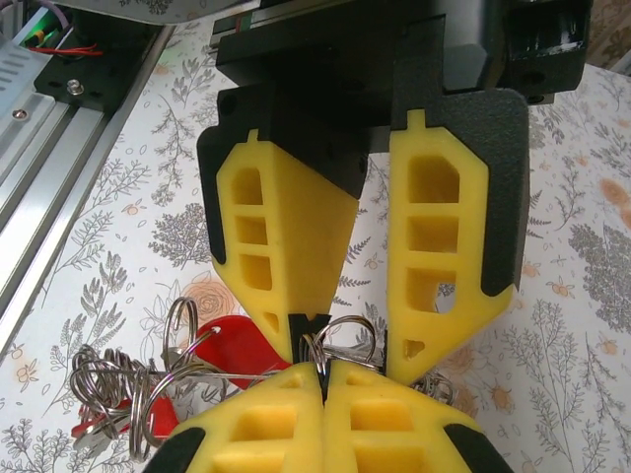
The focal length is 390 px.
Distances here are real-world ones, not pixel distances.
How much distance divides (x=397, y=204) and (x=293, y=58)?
0.151 feet

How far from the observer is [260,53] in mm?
96

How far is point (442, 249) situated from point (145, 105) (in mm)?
362

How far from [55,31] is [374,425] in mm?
495

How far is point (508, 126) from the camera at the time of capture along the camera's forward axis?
7.0cm

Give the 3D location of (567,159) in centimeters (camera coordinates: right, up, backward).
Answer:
(31.0, 9.6, -47.5)

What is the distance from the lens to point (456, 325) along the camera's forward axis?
0.264 feet

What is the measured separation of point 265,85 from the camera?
0.327 ft

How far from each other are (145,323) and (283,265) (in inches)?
8.19

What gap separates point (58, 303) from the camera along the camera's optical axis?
26.2 cm

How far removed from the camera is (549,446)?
0.291 meters

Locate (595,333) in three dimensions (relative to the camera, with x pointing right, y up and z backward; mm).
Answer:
(258, -90, -353)

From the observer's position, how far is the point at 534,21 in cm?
8.8

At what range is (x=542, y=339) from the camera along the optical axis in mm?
337

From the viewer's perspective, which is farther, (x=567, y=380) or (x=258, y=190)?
(x=567, y=380)

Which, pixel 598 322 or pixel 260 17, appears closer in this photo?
pixel 260 17

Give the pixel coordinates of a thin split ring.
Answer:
[339,319]

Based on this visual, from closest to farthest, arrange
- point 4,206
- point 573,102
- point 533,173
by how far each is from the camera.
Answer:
point 4,206 < point 533,173 < point 573,102
